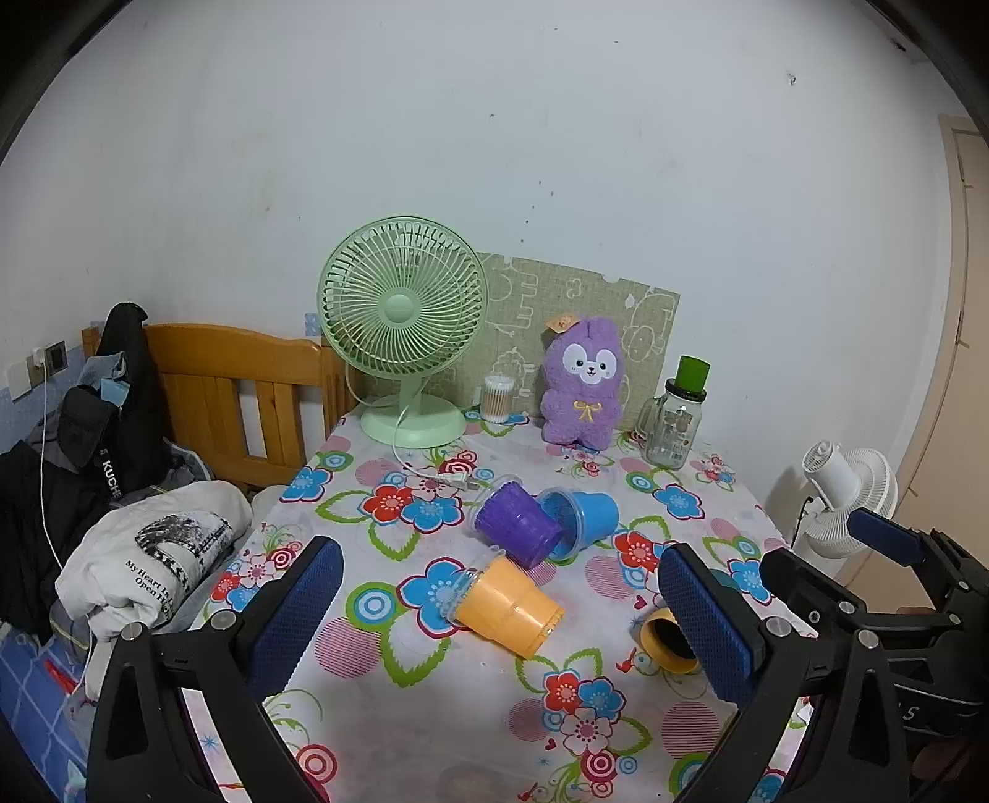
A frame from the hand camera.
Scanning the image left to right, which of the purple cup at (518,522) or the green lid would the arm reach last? the green lid
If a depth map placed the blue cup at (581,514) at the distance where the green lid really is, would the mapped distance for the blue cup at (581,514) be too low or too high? too high
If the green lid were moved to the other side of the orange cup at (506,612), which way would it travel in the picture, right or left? left
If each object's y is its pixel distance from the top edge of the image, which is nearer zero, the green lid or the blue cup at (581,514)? the green lid
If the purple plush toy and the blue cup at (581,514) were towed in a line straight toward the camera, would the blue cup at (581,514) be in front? yes
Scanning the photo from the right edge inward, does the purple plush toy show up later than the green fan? no
